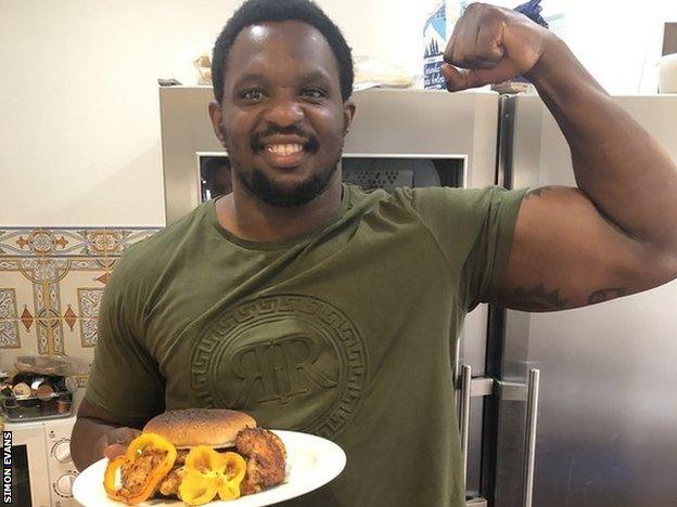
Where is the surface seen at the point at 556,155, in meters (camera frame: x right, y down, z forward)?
(0.48, -0.21, 1.24)

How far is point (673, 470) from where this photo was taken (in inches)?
53.5

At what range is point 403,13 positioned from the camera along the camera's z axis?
1.79 meters

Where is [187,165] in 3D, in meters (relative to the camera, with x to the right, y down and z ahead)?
(-0.31, -0.18, 1.16)

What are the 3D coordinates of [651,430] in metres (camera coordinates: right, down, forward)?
(0.74, 0.42, 1.33)

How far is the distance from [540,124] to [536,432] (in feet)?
2.30

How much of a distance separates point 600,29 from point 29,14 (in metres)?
1.80

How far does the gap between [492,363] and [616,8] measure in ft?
4.34

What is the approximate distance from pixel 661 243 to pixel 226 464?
0.66 meters

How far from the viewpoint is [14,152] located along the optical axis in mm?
1729

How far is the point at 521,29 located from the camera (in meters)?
0.77

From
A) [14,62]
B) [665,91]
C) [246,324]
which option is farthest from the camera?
[14,62]

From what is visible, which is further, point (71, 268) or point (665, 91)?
point (71, 268)

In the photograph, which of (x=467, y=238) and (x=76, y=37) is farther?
(x=76, y=37)

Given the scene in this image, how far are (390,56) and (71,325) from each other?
1338 millimetres

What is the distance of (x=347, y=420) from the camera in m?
0.80

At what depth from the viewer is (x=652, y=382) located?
4.30ft

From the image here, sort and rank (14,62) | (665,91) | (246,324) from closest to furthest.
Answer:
(246,324)
(665,91)
(14,62)

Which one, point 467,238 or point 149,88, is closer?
point 467,238

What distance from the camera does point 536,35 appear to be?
0.78 meters

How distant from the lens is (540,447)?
4.33 feet

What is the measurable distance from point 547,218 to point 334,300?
0.33 metres

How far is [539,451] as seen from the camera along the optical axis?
132cm
